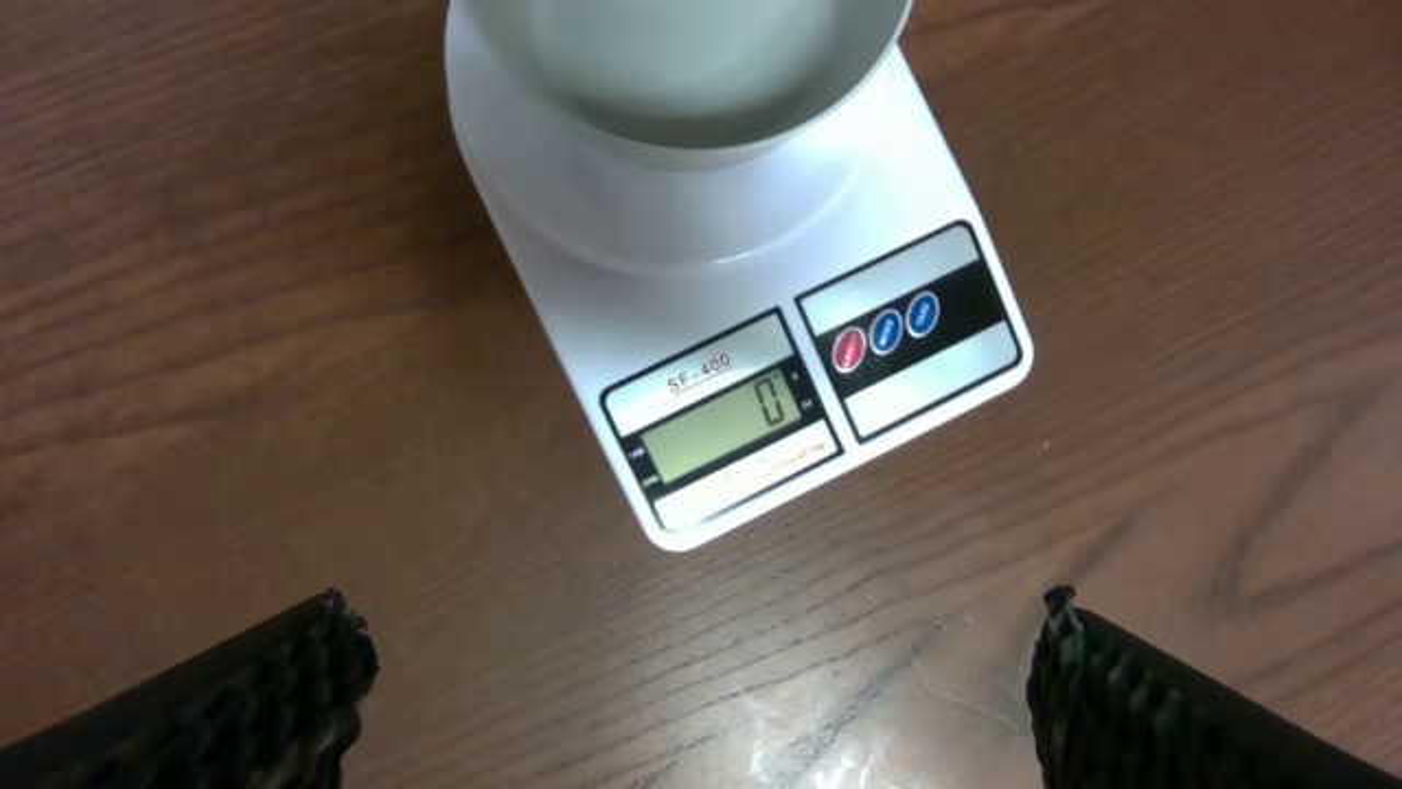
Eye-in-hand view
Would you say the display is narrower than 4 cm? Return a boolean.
True
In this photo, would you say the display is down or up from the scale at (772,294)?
down
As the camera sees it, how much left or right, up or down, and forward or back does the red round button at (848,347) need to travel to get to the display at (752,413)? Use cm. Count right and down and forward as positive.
(-3.3, 2.2, -0.3)
